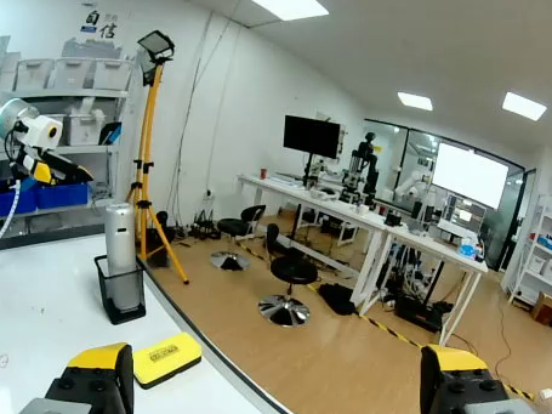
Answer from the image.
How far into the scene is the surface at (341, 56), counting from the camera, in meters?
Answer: I'd estimate 3.185 m.
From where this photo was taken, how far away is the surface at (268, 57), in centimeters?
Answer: Depth: 311.2 cm.
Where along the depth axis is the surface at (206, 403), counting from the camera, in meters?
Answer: 0.248 m or so.
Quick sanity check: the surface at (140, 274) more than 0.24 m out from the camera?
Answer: Yes
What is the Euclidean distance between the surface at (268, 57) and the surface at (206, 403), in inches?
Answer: It comes to 145.2 in.
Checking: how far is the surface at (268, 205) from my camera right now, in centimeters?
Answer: Roughly 415.1 cm.
